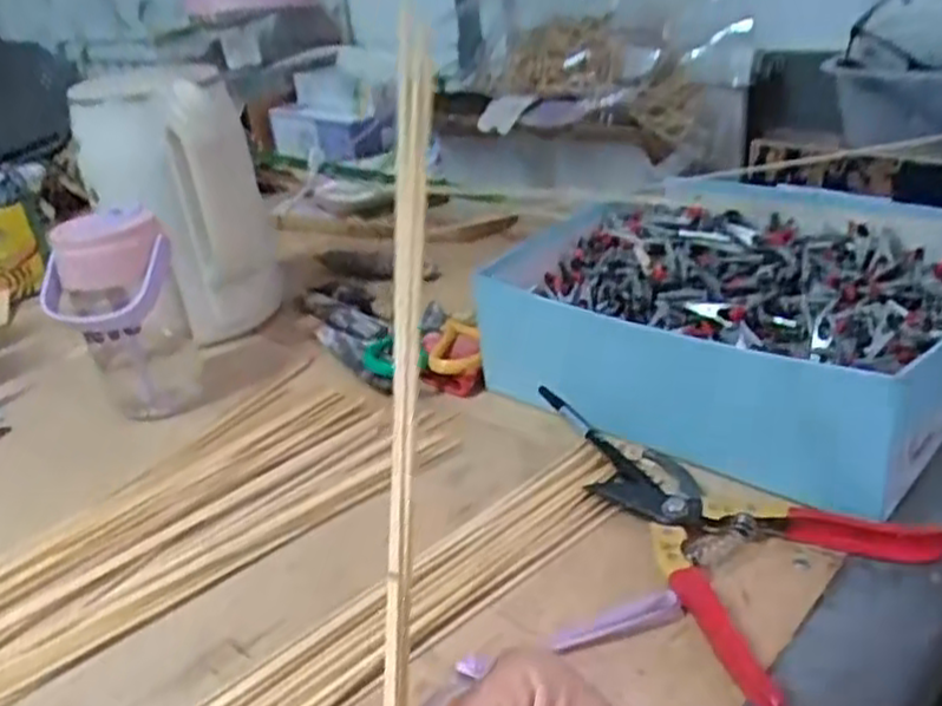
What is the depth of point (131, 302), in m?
0.627
